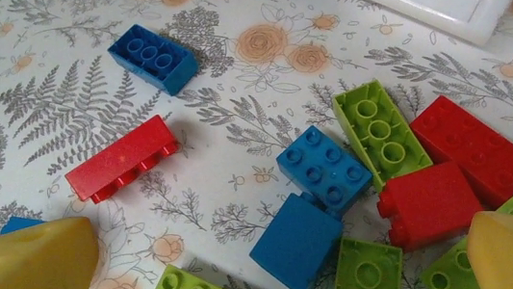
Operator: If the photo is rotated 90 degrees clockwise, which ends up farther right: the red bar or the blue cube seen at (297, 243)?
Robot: the red bar
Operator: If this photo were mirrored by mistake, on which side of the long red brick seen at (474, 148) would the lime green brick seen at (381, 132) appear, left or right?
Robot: right
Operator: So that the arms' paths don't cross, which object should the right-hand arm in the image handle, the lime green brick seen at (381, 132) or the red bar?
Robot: the lime green brick
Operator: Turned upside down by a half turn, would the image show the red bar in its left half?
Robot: no
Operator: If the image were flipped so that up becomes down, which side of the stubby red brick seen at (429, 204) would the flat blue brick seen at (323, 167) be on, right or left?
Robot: left
